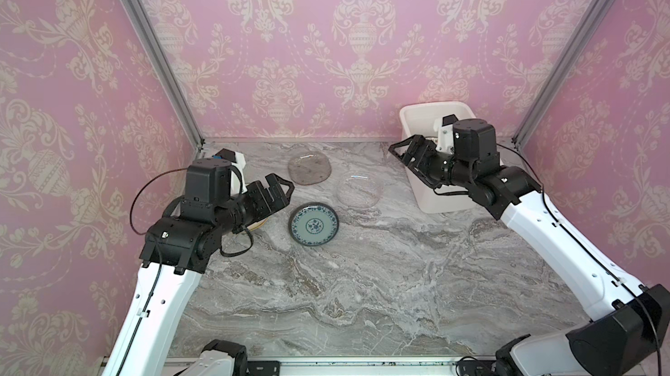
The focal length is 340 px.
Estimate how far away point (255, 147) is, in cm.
122.8
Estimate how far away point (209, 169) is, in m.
0.48
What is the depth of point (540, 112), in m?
1.14
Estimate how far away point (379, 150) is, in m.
1.21
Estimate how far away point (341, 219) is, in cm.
102.1
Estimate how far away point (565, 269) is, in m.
0.47
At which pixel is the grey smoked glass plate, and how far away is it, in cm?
(308, 167), 115.8 cm
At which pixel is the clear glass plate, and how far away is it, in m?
(357, 192), 1.092 m
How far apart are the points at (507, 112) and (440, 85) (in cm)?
28.7
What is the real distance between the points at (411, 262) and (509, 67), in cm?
67.1
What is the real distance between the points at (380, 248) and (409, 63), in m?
0.56
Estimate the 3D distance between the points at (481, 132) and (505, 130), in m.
0.81
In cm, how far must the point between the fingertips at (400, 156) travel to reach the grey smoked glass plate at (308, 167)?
46.7
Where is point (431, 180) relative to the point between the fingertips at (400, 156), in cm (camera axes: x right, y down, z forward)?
5.1, 5.3, -7.3
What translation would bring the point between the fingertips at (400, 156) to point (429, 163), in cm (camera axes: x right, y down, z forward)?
4.1, 1.9, -9.8
